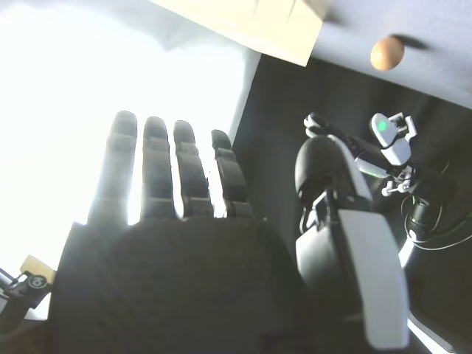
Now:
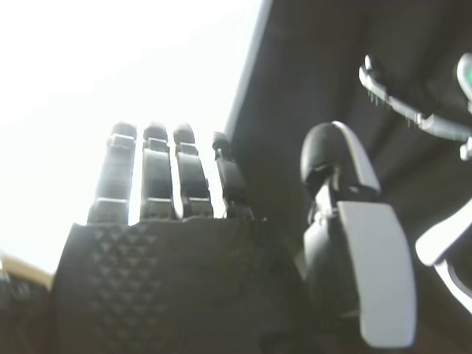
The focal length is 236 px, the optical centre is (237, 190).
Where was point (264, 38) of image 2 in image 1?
[242, 122]
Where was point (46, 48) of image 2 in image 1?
[80, 118]
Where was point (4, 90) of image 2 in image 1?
[41, 144]
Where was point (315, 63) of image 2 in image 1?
[282, 141]
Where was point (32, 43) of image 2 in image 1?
[70, 114]
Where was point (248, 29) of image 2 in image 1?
[230, 114]
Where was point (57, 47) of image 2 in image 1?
[88, 118]
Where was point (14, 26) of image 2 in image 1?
[61, 103]
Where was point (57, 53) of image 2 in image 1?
[87, 122]
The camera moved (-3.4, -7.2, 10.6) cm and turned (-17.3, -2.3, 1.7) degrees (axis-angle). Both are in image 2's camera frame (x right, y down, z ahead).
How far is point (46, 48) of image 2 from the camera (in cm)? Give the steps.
In image 1: (80, 118)
Lens distortion: too large to triangulate
Depth ≈ 37.4 cm
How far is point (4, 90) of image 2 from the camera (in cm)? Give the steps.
In image 1: (41, 144)
Lens distortion: too large to triangulate
Depth ≈ 37.1 cm
